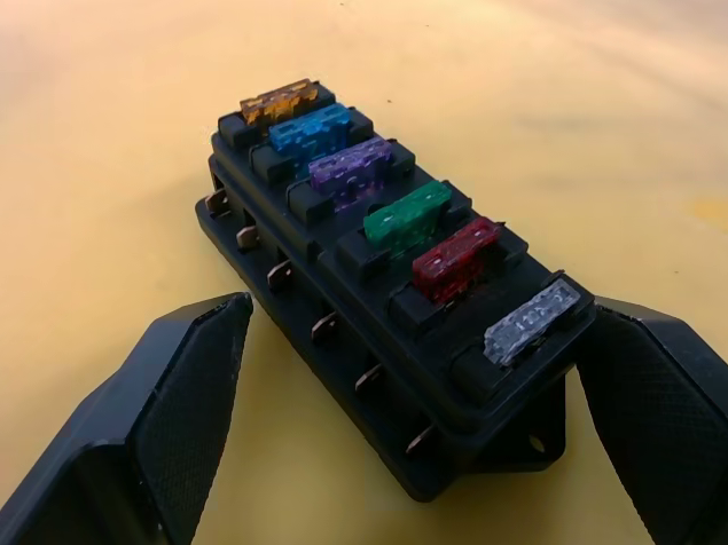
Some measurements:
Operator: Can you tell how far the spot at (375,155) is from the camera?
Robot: Roughly 100 millimetres.
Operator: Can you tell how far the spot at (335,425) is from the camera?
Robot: Roughly 95 millimetres.
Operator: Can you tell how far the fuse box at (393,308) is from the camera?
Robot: Roughly 80 millimetres.
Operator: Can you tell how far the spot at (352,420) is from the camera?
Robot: Roughly 91 millimetres.
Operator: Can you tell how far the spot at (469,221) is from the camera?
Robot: Roughly 94 millimetres.
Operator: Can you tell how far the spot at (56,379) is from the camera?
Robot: Roughly 97 millimetres.
